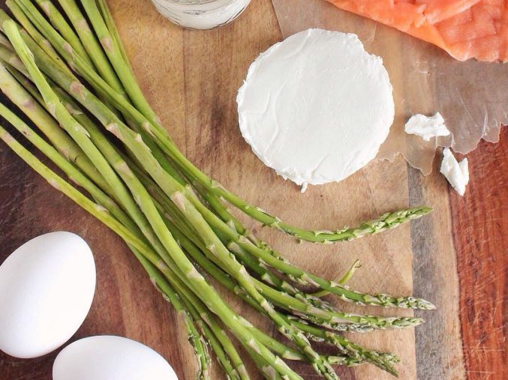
**In this picture, how far from the camera is the asparagus stalk located at (234,233)?
A) 7.6 in
B) 16.2 in**
B)

**Tell me the distance from the camera to the white soft cheese round located at (317,106).
A) 17.0 in
B) 10.5 in**
A)

**What depth would a depth sensor at the camera report for the point at (435,18)?
A) 17.6 in
B) 28.7 in**
A)

**Find out if the point at (506,100) is farther than 10 in from the camera
A) Yes
B) No**
A)

**Tell me the distance from the camera to the point at (459,212).
A) 9.8 in
B) 3.1 in
C) 5.6 in
D) 17.4 in**
D)

